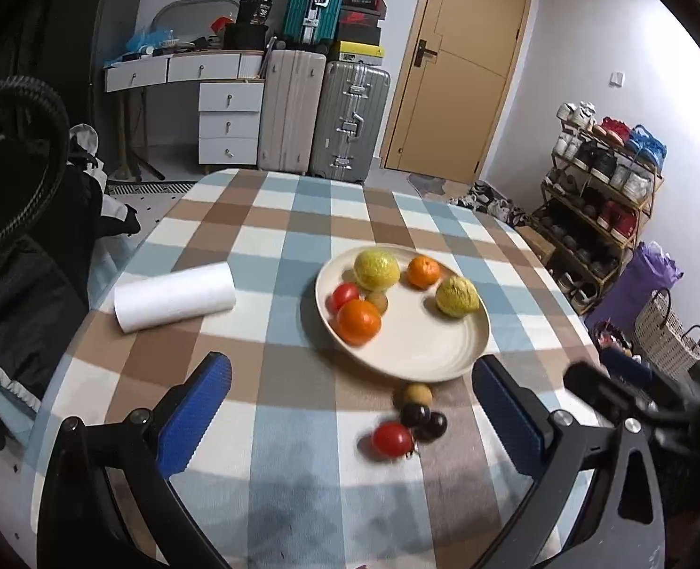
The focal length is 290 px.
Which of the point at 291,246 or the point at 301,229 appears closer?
the point at 291,246

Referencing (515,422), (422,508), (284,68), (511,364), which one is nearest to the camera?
(515,422)

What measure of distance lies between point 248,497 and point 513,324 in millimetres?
367

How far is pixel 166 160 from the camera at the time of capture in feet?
5.169

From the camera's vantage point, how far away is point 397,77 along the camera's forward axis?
1634 millimetres

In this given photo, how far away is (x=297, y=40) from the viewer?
106.7 centimetres

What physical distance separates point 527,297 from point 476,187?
6.372 feet

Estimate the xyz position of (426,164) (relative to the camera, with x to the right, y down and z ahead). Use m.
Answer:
(0.630, -0.972, 2.166)

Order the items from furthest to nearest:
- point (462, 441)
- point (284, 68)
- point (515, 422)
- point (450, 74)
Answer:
point (450, 74) > point (284, 68) > point (462, 441) > point (515, 422)

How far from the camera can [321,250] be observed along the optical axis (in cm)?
38.7

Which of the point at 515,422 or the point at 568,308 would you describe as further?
the point at 568,308

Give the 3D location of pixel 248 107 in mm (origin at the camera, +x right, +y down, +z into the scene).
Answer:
(-531, -909, 1228)

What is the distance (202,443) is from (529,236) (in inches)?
64.17

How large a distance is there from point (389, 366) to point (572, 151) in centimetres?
161.3

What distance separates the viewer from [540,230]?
4.742ft

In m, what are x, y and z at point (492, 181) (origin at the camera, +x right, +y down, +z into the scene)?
(1.244, -0.883, 2.184)

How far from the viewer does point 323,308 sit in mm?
291

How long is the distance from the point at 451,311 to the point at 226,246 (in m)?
0.291

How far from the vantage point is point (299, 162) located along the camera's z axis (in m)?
1.504

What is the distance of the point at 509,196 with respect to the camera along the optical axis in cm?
200.6

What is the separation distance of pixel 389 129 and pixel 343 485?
218.6 cm

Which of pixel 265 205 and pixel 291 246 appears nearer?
pixel 291 246

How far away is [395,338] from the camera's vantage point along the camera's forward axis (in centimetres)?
29.4
